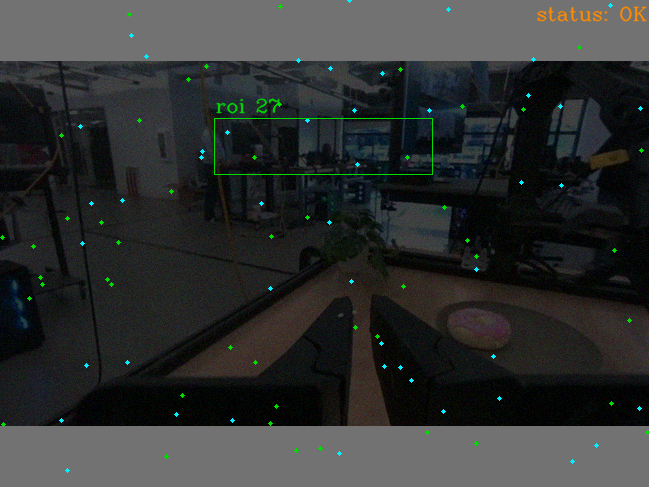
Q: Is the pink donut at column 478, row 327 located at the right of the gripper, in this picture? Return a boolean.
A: True
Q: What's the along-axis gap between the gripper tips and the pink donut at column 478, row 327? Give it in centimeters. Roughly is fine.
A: 28 centimetres
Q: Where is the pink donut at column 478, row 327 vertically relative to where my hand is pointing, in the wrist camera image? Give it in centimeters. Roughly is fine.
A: Down: 19 centimetres
